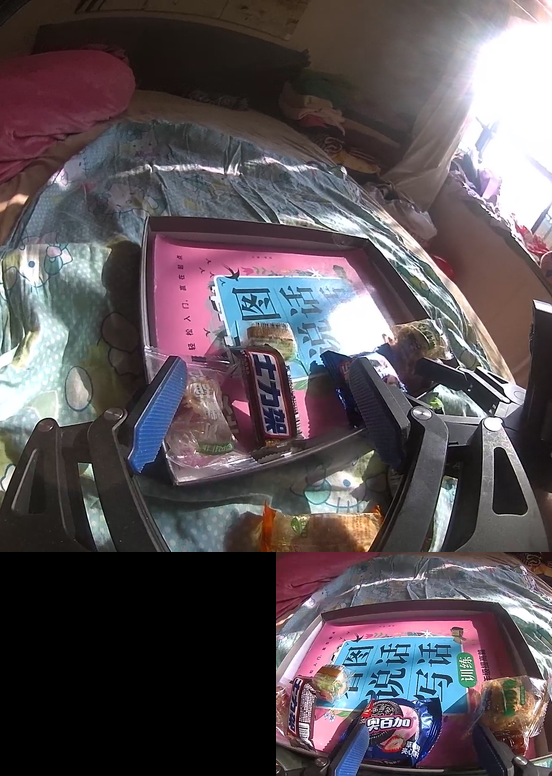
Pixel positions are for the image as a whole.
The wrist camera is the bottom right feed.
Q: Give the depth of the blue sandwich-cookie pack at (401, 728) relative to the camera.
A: 11.6 centimetres
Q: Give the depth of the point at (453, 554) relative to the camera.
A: 80.6 centimetres
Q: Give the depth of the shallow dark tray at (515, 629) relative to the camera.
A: 18.9 centimetres
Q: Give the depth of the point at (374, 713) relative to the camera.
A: 12.8 centimetres
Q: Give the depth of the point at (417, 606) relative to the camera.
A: 25.9 centimetres
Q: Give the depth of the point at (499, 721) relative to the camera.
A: 10.9 centimetres
